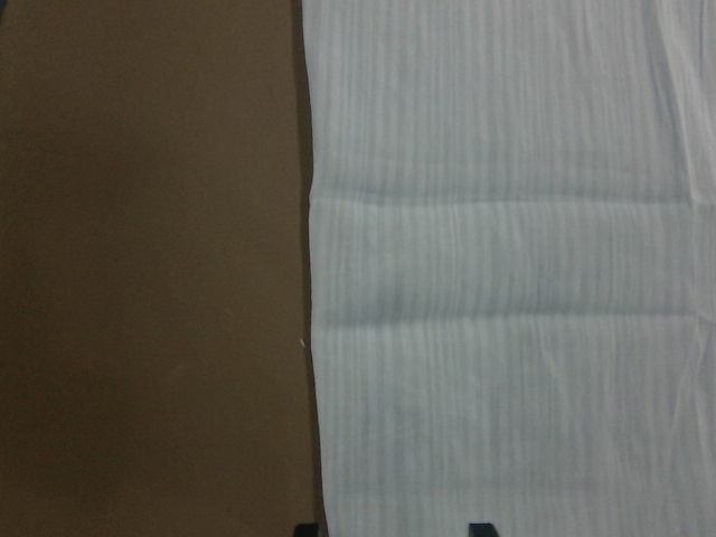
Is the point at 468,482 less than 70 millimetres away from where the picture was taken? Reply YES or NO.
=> NO.
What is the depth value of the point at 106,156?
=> 170 millimetres.
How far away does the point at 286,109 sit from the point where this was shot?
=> 180 millimetres.
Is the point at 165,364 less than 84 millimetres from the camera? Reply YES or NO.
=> NO.
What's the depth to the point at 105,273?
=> 164 millimetres.
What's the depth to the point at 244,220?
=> 172 millimetres.
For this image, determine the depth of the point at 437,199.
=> 182 millimetres.
